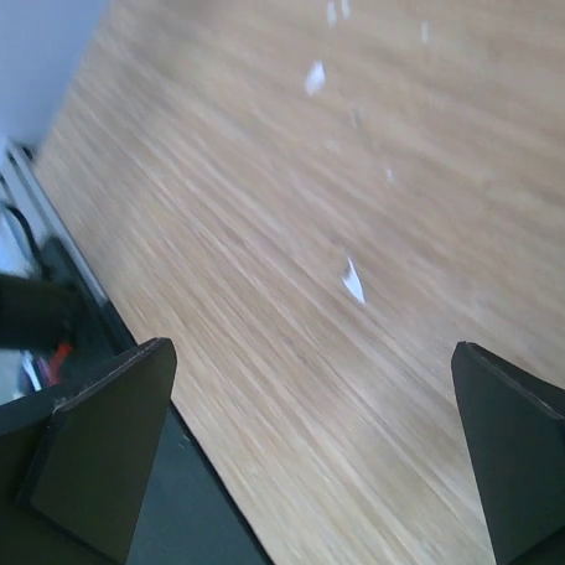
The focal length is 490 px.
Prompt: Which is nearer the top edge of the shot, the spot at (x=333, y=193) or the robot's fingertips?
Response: the spot at (x=333, y=193)

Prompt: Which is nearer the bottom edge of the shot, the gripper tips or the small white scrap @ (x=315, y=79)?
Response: the gripper tips

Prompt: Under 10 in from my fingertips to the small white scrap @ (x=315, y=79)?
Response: yes

